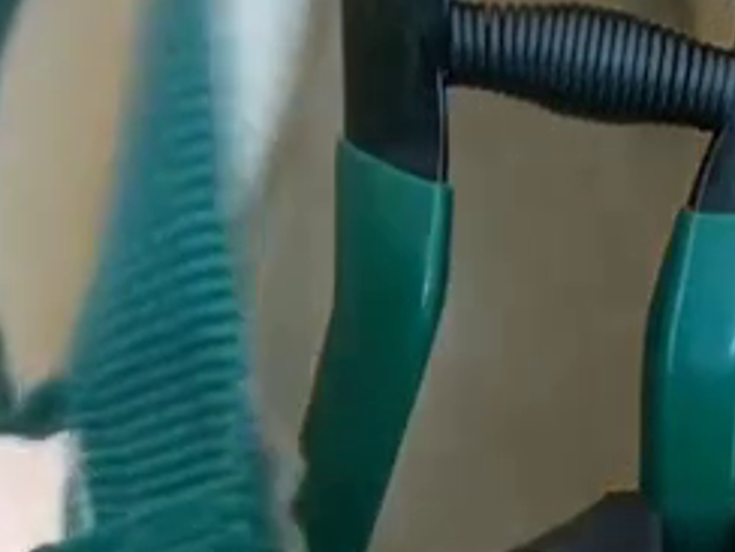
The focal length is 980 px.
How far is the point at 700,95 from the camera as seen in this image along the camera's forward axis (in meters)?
0.09

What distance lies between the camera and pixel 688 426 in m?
0.09

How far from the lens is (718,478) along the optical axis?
0.287ft

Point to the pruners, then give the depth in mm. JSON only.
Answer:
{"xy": [691, 432], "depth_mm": 88}

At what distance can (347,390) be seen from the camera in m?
0.10
